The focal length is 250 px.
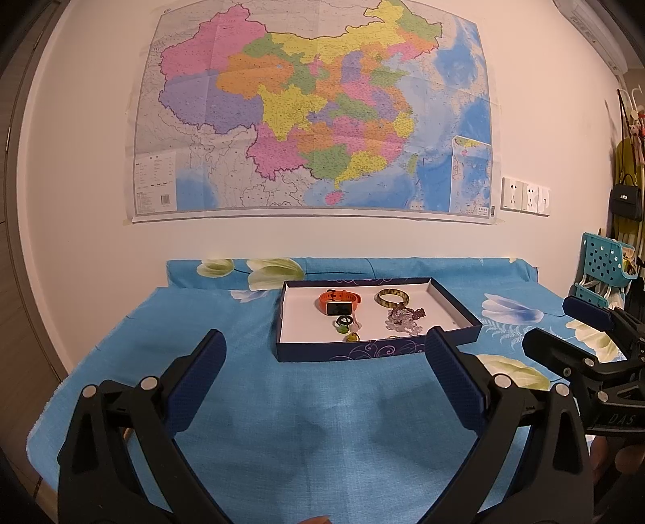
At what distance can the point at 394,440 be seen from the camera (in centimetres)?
18.0

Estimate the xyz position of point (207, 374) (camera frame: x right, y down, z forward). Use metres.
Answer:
(-0.047, 0.046, 0.085)

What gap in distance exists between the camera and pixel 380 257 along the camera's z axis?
1.803 feet

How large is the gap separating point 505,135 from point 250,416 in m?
0.789

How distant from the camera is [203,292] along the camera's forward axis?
0.450m

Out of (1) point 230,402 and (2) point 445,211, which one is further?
(2) point 445,211

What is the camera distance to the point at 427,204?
1.705 ft

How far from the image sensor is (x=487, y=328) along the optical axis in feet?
1.126

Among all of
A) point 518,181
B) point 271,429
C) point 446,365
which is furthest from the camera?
point 518,181

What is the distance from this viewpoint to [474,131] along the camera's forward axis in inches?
18.40

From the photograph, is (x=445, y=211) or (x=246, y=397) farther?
(x=445, y=211)

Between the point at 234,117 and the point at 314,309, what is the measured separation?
42.1 cm

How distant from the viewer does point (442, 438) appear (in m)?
0.173

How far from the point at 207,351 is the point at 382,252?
0.496 metres

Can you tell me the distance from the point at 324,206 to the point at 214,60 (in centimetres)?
43.8

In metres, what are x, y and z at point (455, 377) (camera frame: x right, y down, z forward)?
(0.049, 0.044, 0.076)

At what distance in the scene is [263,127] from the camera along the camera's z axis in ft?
1.468

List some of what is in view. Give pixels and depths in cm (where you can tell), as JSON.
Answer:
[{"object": "large map", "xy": [315, 108], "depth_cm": 44.0}, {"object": "dark blue tray", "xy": [379, 348], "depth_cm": 29.4}, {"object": "teal basket rack", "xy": [602, 267]}, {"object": "orange watch", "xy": [337, 300]}, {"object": "black ring", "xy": [344, 321]}, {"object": "green-yellow bangle", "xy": [393, 298]}]
